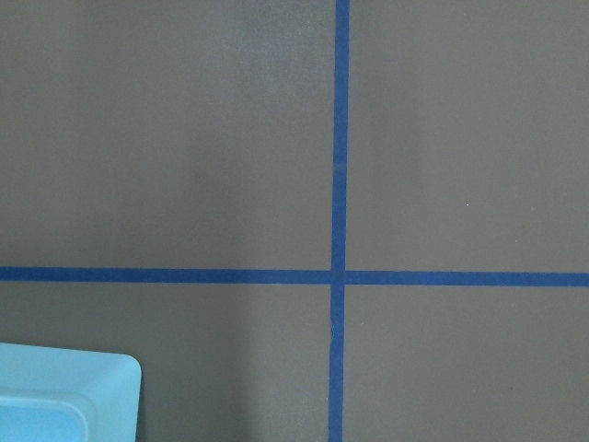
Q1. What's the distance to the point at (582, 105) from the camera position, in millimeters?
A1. 309 mm

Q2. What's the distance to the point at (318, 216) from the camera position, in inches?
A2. 12.0 in

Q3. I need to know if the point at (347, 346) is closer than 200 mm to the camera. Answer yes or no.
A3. no

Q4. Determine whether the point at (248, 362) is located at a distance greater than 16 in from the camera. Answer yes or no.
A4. no

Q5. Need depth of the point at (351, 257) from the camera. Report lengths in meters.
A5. 0.306 m

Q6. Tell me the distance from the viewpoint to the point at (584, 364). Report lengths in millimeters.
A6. 308 mm

